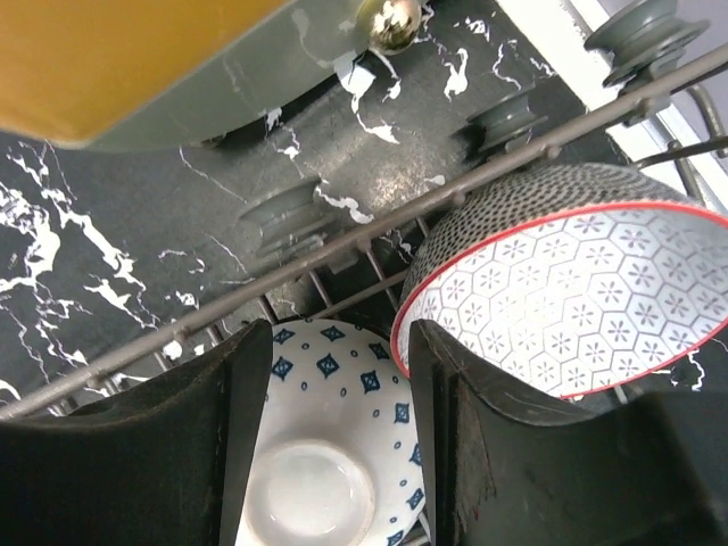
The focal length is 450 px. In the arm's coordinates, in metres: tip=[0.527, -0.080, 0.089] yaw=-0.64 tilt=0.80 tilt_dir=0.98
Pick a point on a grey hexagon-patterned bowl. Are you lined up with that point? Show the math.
Grey hexagon-patterned bowl: at (580, 275)
Spot straight below the gripper: (350, 299)
Error right in the image: about 0.102 m
Error up in the image: about 0.014 m
Image right, in the arm's axes = (cos(yaw), sin(yaw)) = (cos(-0.64), sin(-0.64)) = (0.802, -0.597)
Image up, in the arm's axes = (-sin(yaw), cos(yaw)) = (0.597, 0.802)
Move = error right * image right + error up * image up = 0.102 * (0.802, -0.597) + 0.014 * (0.597, 0.802) = (0.090, -0.050) m
New position = tip + move = (0.527, -0.080) + (0.090, -0.050) = (0.617, -0.130) m
Distance to move = sqrt(0.090^2 + (-0.050)^2) = 0.103 m
Lined up (within 0.02 m)? 0.103 >= 0.02, so no
